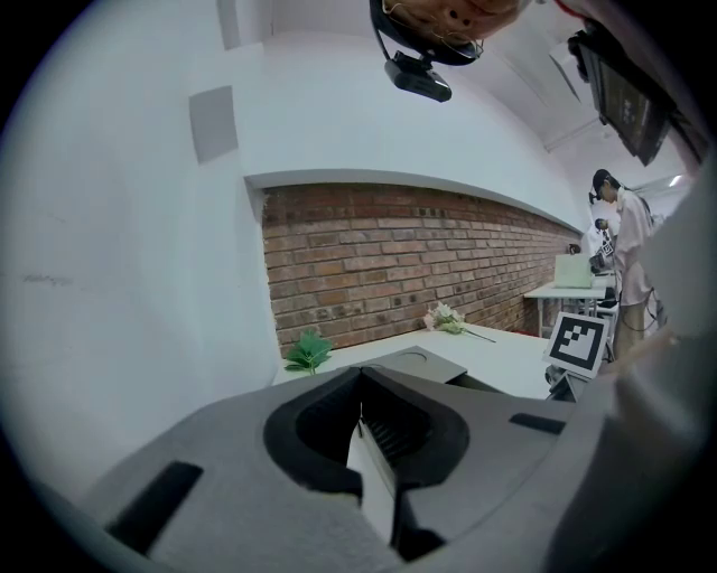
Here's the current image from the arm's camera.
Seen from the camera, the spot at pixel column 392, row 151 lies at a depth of 58.2 cm.
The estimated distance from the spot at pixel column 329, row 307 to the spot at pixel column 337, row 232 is 30.8 cm.
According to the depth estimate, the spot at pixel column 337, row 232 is 67.5 cm from the camera.
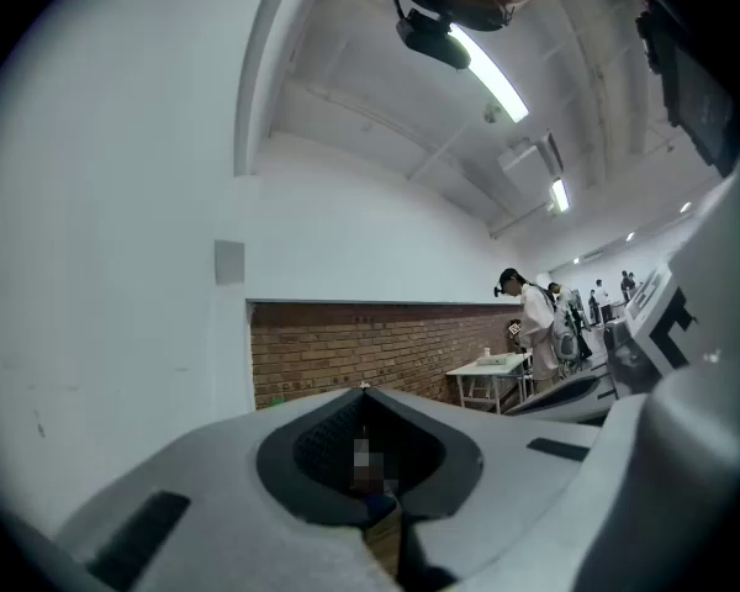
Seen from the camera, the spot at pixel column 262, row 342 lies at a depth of 100.8 cm.
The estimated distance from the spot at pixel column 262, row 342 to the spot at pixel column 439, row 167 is 293.0 cm.
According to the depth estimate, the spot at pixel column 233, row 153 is 73.8 cm from the camera.
